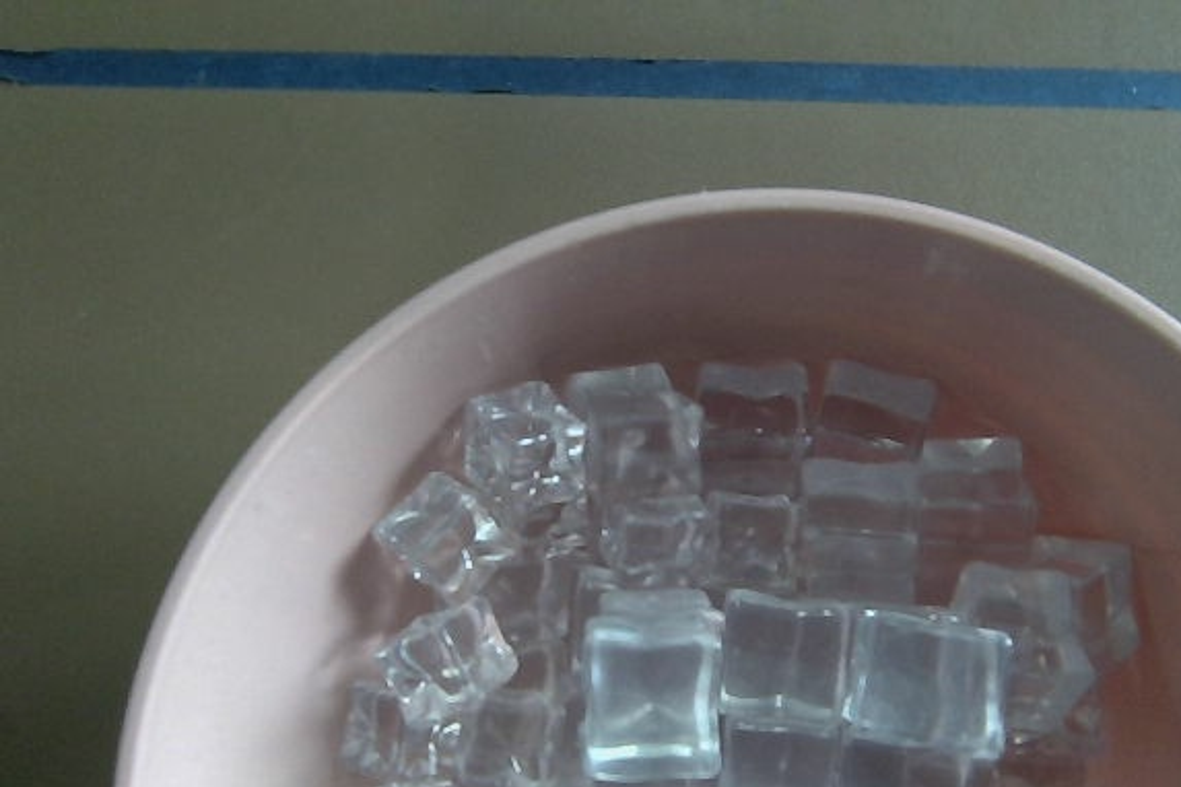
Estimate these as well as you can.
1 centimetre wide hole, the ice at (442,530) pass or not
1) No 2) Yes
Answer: 1
